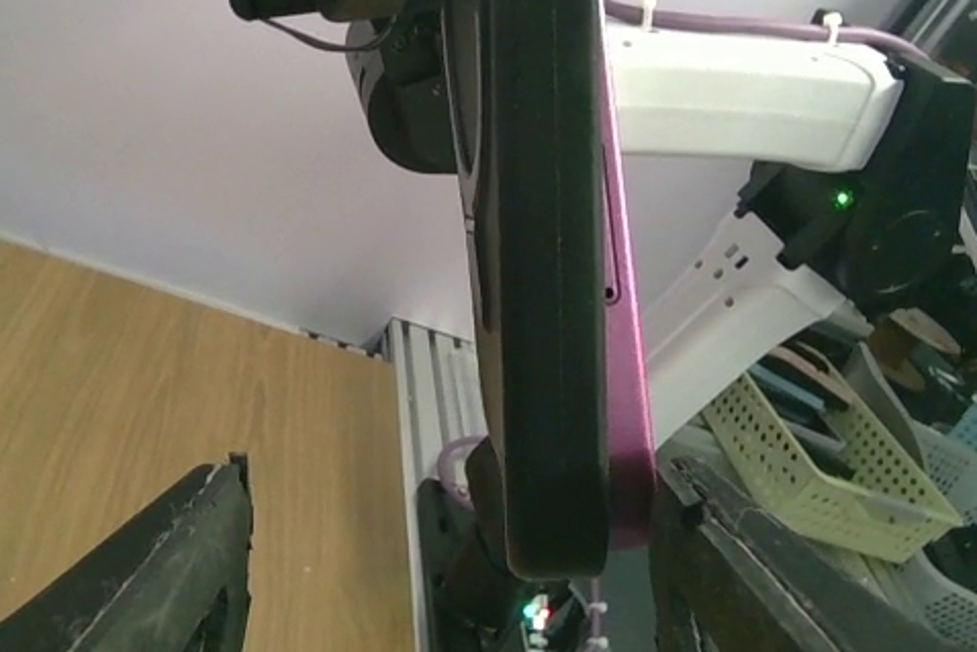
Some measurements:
How far left or right should I steer the arm to line up with the phone case at pixel (x=524, y=234) (meters)? Number only. Use signs: + is right.
0.009
How far must the end effector move forward until its tips are level with the purple strip at pixel (x=626, y=336) (meters)? Number only.
0.006
The purple strip at pixel (x=626, y=336) - up or down from the tool axis in the wrist image?
up
remaining gripper advance to the phone case at pixel (x=524, y=234) (meters)? Number only.
0.009
How far left or right of the fingertips is the purple strip at pixel (x=626, y=336) (meters)? Number only. Use signs: + is right.
0.021
